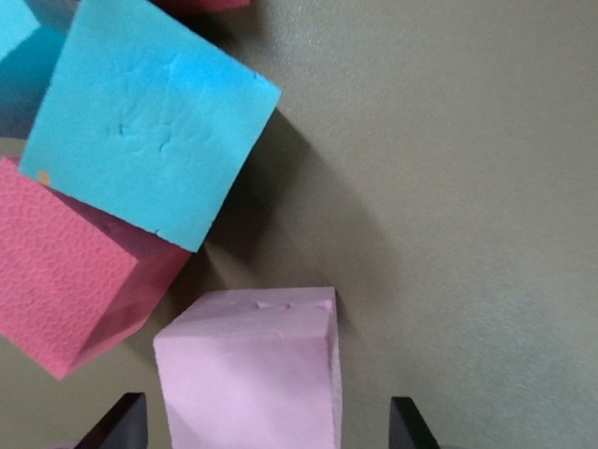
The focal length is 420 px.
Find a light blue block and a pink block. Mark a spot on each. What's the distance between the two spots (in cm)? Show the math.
Light blue block: at (150, 122), depth ≈ 12.4 cm
Pink block: at (250, 374), depth ≈ 14.3 cm
Gap in the image plane ≈ 8.6 cm
Depth gap = 14.3 − 12.4 = 1.9 cm
Total distance = √(gap in the image plane² + depth gap²) = √(8.6² + 1.9²) = 8.8 cm
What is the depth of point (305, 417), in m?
0.143
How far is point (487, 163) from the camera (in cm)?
17.3
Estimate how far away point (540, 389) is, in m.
0.191
